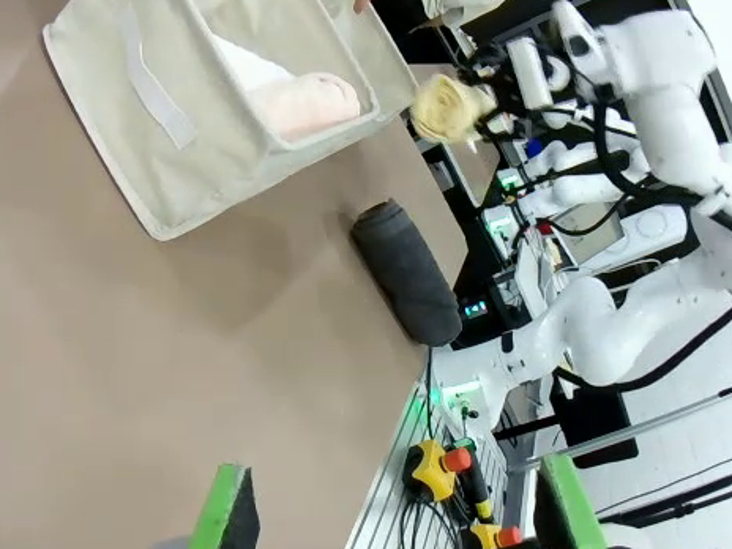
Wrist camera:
the surface at <27, 24> or the surface at <571, 369> nearer to camera Answer: the surface at <27, 24>
i need the depth for the surface at <141, 115> Answer: approximately 39.2 centimetres
Is the surface at <314, 478> farther from the camera than the surface at <535, 202>, or is it the other way around? Answer: the surface at <535, 202>
How far off is the surface at <262, 220> from whoever took this picture? Answer: approximately 57.7 centimetres
